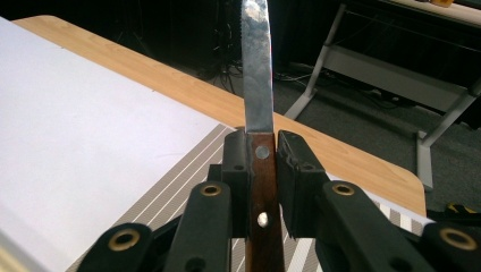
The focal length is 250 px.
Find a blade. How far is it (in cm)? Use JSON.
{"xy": [254, 53], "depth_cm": 10.7}
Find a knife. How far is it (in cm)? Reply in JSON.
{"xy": [264, 248], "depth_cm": 7.9}
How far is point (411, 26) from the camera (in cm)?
128.1
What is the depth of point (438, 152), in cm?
148.6
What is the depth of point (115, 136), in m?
0.29
